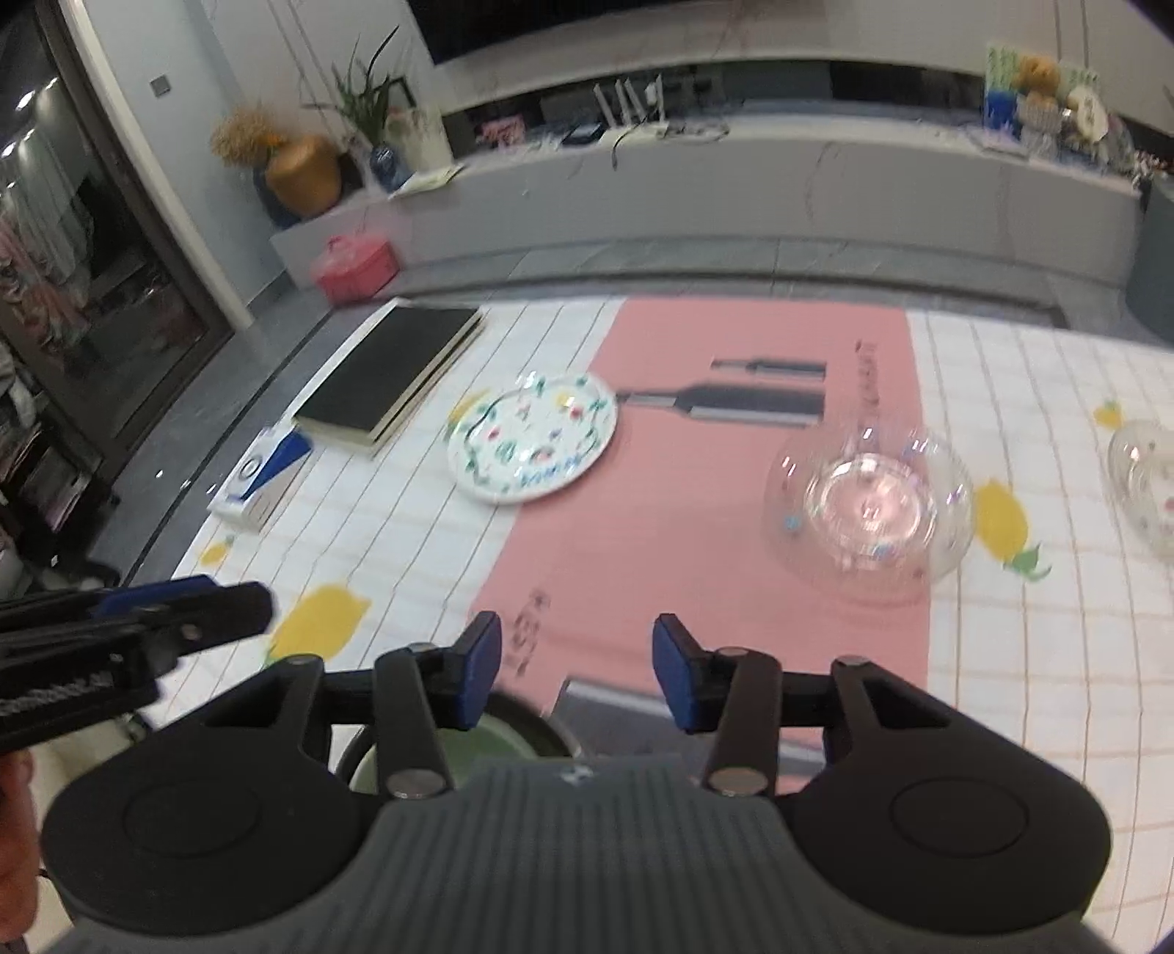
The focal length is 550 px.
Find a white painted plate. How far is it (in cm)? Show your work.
Position in the image: (527, 439)
Endpoints: (453, 474), (615, 398)
Apparent size = sqrt((615 - 453)^2 + (474 - 398)^2) = 179 px
Physical size ≈ 15.1 cm
Depth = focal length * physical size / apparent size = 550 * 15.1 / 179 = 46.4 cm
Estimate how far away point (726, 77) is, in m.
1.264
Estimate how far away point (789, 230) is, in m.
1.340
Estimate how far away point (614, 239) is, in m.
1.574
